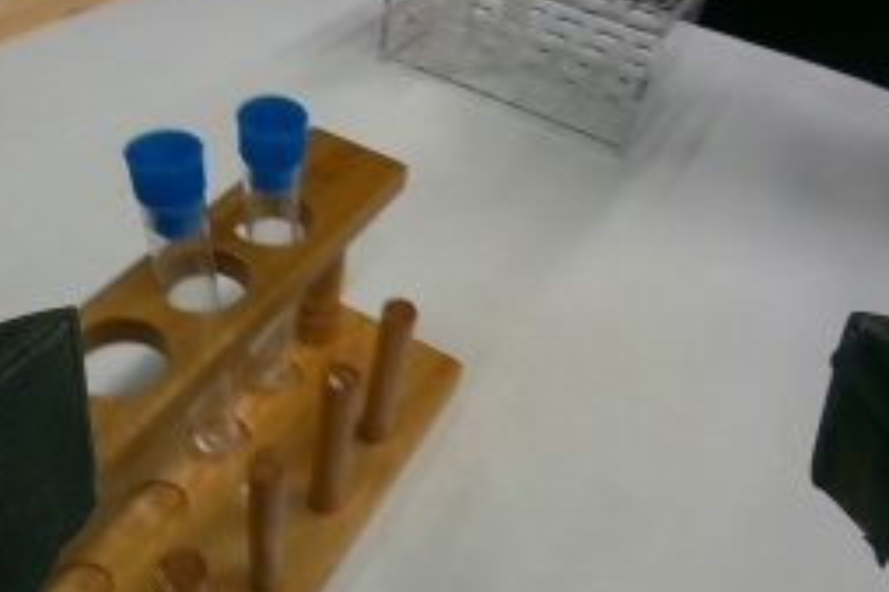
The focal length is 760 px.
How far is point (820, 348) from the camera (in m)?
0.316
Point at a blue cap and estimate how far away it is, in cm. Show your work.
Pixel: (271, 113)
Edges: (273, 96), (273, 190)
Apparent span = 190 − 96 = 94 px
True span ≈ 2.2 cm
Distance = focal length × true span ÷ apparent span = 760 × 2.2 ÷ 94 = 17.8 cm
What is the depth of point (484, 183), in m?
0.374
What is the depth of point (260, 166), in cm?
17.7
